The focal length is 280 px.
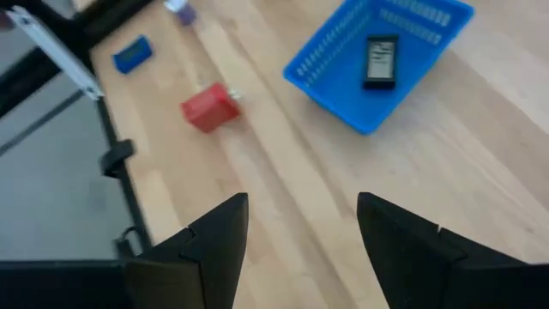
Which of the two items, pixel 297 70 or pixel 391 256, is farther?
pixel 297 70

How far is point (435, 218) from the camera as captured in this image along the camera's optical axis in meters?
0.263

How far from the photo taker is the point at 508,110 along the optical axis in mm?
269

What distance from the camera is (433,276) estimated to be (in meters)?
0.062

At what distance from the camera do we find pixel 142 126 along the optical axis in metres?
0.408

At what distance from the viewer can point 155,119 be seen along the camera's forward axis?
1.326ft

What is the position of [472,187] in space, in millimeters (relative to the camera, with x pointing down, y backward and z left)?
(31, -261, -188)

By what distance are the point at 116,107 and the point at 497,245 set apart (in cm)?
51.6

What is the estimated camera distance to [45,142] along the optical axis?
1710mm

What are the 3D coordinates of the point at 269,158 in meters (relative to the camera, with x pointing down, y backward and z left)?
(0.003, -0.332, 0.007)

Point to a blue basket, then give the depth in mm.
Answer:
(343, 81), 326 mm

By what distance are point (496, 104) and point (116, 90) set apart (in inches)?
20.28

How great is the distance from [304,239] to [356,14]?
25.7 cm

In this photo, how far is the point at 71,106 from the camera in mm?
1732

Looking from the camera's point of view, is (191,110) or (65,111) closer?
(191,110)

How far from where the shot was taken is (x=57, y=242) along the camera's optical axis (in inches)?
57.23

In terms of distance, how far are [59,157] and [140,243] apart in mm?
1704

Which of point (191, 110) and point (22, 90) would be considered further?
point (22, 90)
